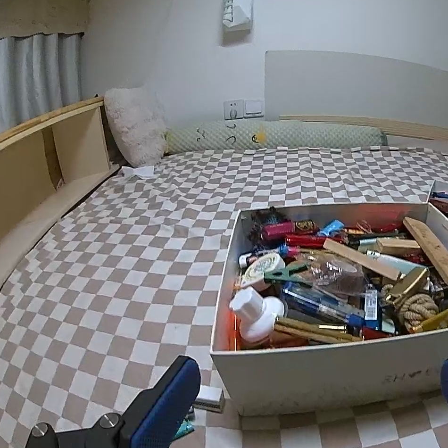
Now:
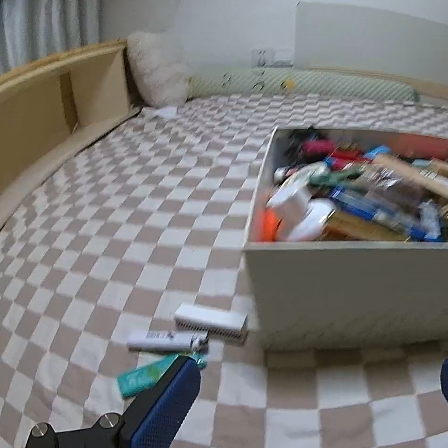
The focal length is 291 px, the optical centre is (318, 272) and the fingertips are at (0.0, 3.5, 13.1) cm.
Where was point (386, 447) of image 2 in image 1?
out of view
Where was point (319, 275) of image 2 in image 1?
[271, 368]
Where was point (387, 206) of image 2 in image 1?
[331, 297]
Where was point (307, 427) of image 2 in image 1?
out of view
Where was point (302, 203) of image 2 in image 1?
[257, 305]
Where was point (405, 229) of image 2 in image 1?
[344, 319]
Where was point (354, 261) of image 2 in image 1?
[296, 359]
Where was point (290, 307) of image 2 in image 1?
[253, 389]
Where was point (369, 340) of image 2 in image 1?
[322, 405]
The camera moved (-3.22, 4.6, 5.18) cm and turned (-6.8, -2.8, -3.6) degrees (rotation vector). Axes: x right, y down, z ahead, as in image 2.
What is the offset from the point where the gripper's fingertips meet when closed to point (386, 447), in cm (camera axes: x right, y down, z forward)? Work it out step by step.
Same point in image 1: out of view, so can't triangulate
Depth ≈ 17.6 cm
Right of the camera ≈ 4.8 cm
Down from the camera ≈ 12.5 cm
Offset = (right, down, depth) - fingertips = (4.8, 12.5, 17.6) - (0.0, 3.5, 13.1) = (4.8, 9.0, 4.5) cm
Would the fingertips close on that exact spot? no
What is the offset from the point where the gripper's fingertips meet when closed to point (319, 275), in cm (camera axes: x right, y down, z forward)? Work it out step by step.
Same point in image 1: (271, 368)
Lens distortion: too large to triangulate
Depth ≈ 17.7 cm
Right of the camera = (x - centre x) * depth / focal length = (319 - 318) * 17.7 / 291 = 0.1 cm
Down from the camera = (y - centre y) * depth / focal length = (275 - 272) * 17.7 / 291 = 0.2 cm
Offset = (right, down, depth) - fingertips = (0.1, 0.2, 17.7) - (0.0, 3.5, 13.1) = (0.1, -3.3, 4.6) cm
Would the fingertips close on that exact spot? no
